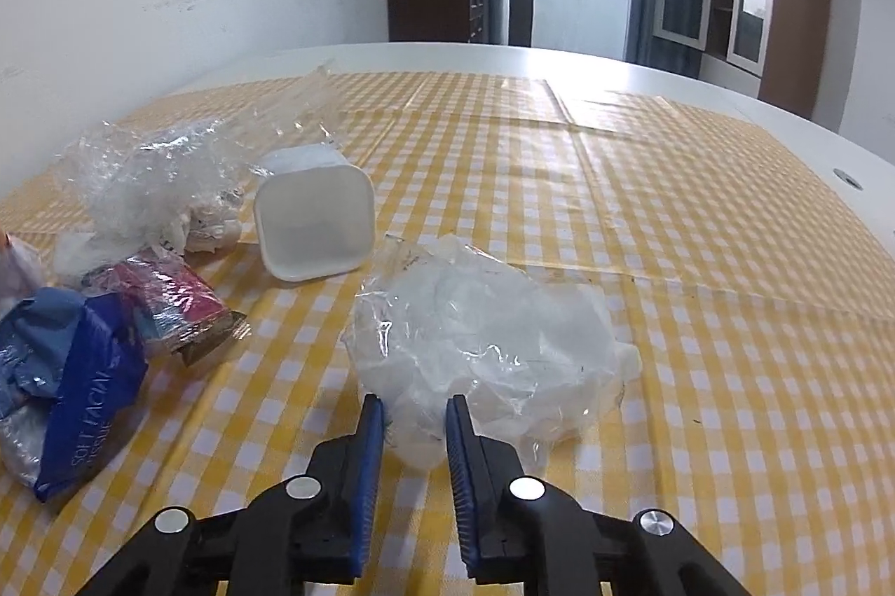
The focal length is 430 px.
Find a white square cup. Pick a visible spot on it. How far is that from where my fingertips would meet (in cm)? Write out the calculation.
Where the fingertips would meet: at (415, 424), depth ~ 12.9 cm
White square cup: at (315, 219), depth ~ 21.2 cm
Ahead = object depth - fingertip depth = 21.2 - 12.9 = 8.3 cm
Right of the fingertips ~ -5.0 cm
Down from the fingertips ~ -8.0 cm
Straight-line distance = sqrt(ahead**2 + right**2 + down**2) = sqrt(8.3**2 + (-5.0)**2 + (-8.0)**2) = 12.6 cm
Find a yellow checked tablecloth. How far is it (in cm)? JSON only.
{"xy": [697, 296], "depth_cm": 21.4}
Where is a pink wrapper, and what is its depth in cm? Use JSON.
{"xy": [178, 296], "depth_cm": 15.1}
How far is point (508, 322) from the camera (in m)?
0.141
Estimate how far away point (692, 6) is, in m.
1.981
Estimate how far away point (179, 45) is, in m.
0.775
